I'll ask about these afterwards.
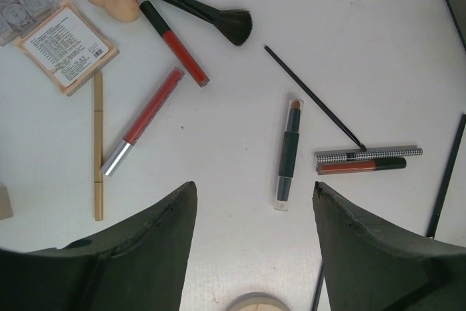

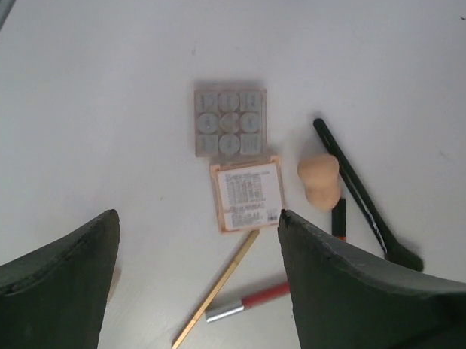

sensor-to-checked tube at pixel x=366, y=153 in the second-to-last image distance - 324 mm.
